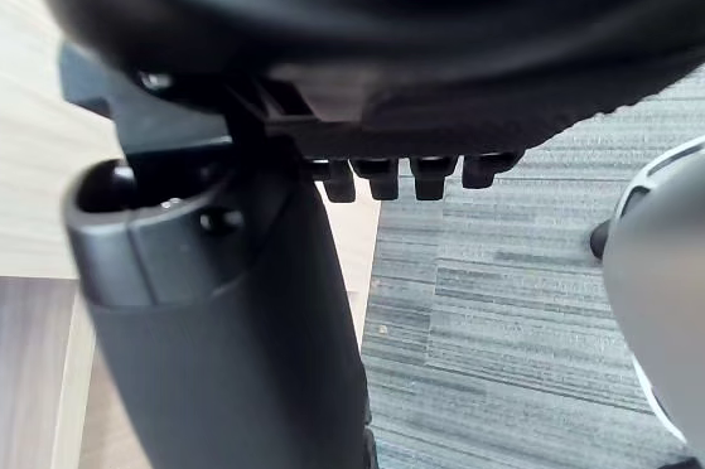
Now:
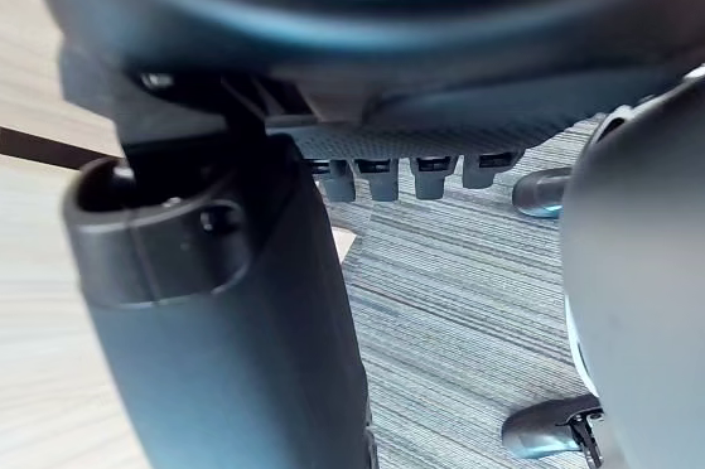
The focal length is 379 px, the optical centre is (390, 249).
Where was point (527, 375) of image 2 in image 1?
[652, 442]
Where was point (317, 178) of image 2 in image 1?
on the gripper
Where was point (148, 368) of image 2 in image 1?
moved
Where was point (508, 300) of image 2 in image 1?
[611, 361]
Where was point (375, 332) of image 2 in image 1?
[462, 416]
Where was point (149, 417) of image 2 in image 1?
moved
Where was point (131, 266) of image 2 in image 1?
on the gripper
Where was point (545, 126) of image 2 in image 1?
on the gripper
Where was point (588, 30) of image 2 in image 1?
on the gripper
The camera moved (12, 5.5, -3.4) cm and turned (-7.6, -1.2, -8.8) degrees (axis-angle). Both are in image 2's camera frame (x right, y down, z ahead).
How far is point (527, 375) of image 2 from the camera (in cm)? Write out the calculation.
In image 1: (652, 442)
Lens distortion: small
Without the rotation = (652, 442) rotated by (7.6, 1.2, 8.8) degrees = (620, 420)
Parallax in x = 620 − 527 = 93 px
Pixels from centre = 620 − 390 = 230 px
Depth = (focal length × move right − pixels from centre × move ahead) / parallax = (379 × 12 − 230 × (-3.4)) / 93 = (4548 − (-782)) / 93 = 5330 / 93 = 57.3 cm
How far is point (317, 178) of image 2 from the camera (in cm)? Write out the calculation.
In image 1: it moves with the camera, so can't triangulate
Depth by eye ≈ 10.4 cm
